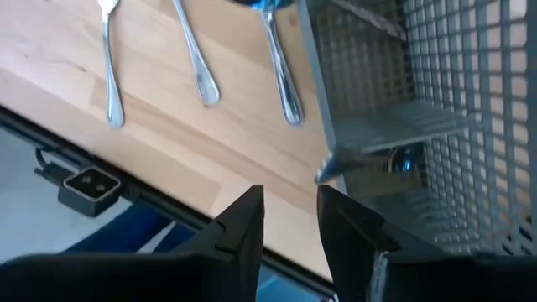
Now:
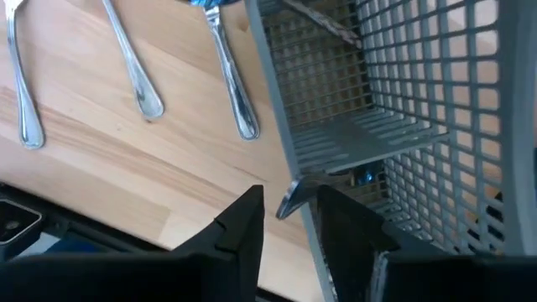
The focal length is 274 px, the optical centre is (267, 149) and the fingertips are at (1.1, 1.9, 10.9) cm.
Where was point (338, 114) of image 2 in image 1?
[380, 104]
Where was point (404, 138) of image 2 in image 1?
[439, 125]
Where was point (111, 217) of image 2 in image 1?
[172, 189]
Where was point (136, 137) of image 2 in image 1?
[195, 120]
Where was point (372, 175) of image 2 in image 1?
[410, 164]
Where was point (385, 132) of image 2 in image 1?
[422, 119]
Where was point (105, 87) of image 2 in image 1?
[173, 77]
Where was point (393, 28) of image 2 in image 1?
[436, 20]
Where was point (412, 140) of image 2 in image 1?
[446, 126]
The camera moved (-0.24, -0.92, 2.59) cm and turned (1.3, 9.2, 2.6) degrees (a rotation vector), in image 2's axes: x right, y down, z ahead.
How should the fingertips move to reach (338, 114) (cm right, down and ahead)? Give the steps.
Same point in image 1: (380, 104)
Lens distortion: small
Without the rotation = (380, 104) rotated by (-1.3, -9.2, -2.6) degrees = (329, 109)
Parallax in x = 329 − 338 = -9 px, too small to triangulate
Depth ≈ 24.2 cm
Right of the camera = (x − centre x) × depth / focal length = (338 − 267) × 24.2 / 274 = 6.3 cm
Down from the camera = (y − centre y) × depth / focal length = (114 − 149) × 24.2 / 274 = -3.1 cm
From the fingertips = (right, down, depth) − fingertips = (6.3, -3.1, 24.2) − (1.1, 1.9, 10.9) = (5.2, -5.0, 13.3) cm
Would closing now pinch that exact spot? no
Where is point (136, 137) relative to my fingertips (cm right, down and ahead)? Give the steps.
Same point in image 1: (195, 120)
Lens distortion: small
Without the rotation = (195, 120) rotated by (-1.3, -9.2, -2.6) degrees = (144, 129)
Parallax in x = 144 − 136 = 8 px, too small to triangulate
Depth ≈ 25.7 cm
Right of the camera = (x − centre x) × depth / focal length = (136 − 267) × 25.7 / 274 = -12.3 cm
Down from the camera = (y − centre y) × depth / focal length = (137 − 149) × 25.7 / 274 = -1.1 cm
From the fingertips = (right, down, depth) − fingertips = (-12.3, -1.1, 25.7) − (1.1, 1.9, 10.9) = (-13.4, -3.0, 14.8) cm
Would closing now pinch that exact spot? no
